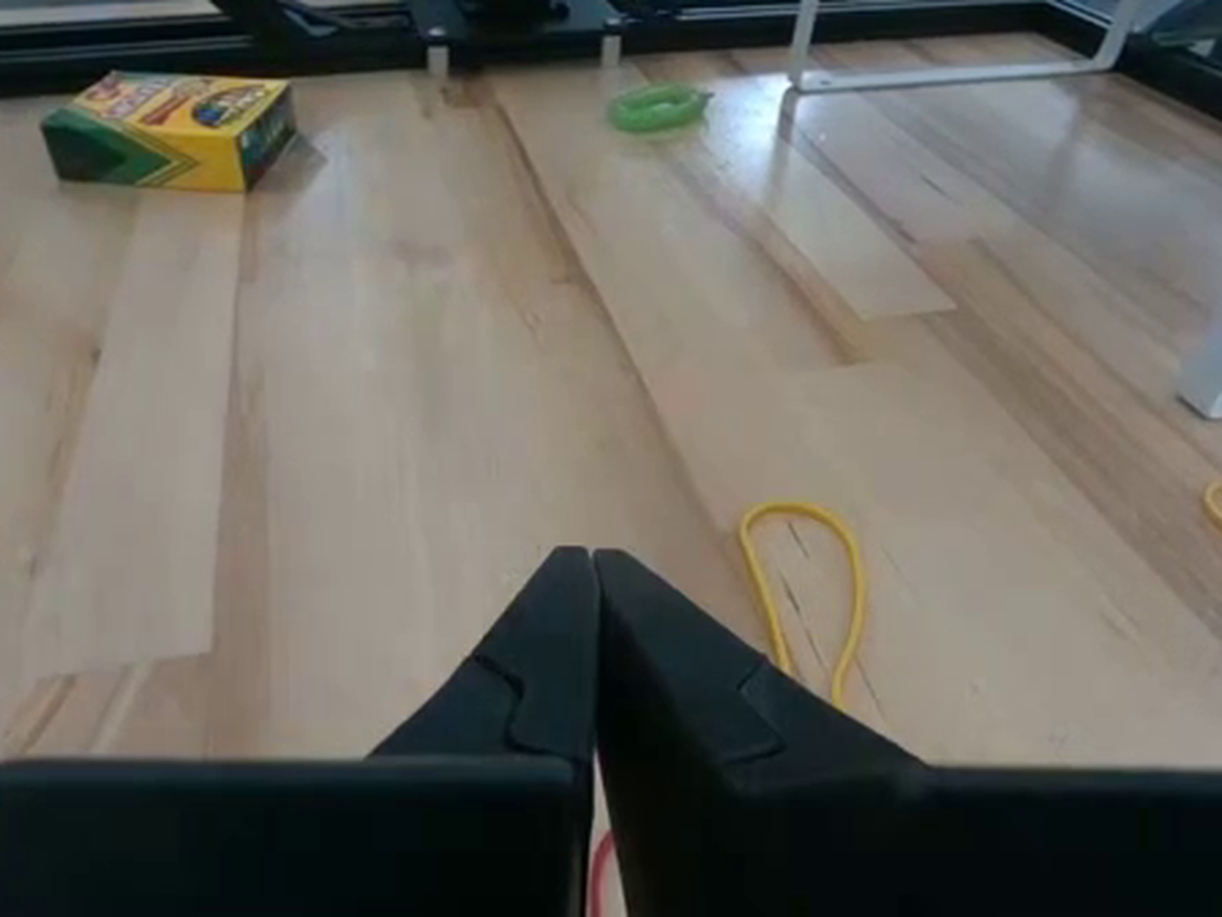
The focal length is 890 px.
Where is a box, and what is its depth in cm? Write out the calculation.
Location: (159, 129)
Edge pixels: (45, 124), (290, 138)
Span in pixels = sqrt((290 - 45)^2 + (138 - 124)^2) = 245 px
Real span ≈ 11.1 cm
Depth = focal length * real span / span in pixels = 890 * 11.1 / 245 = 40.3 cm
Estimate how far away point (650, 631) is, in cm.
7.9
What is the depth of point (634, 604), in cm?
8.6
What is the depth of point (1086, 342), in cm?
32.3
